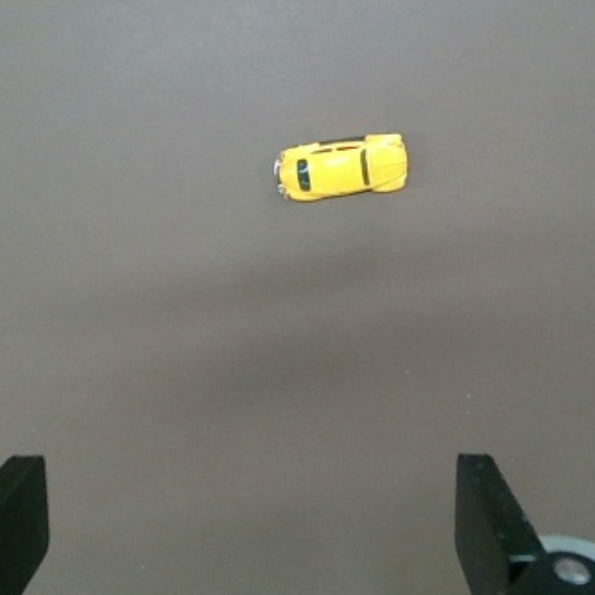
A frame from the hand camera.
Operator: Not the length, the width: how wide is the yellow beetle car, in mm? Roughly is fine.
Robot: Around 44 mm
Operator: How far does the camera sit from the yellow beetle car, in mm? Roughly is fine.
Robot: Around 560 mm
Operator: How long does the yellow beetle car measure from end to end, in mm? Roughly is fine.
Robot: Around 109 mm
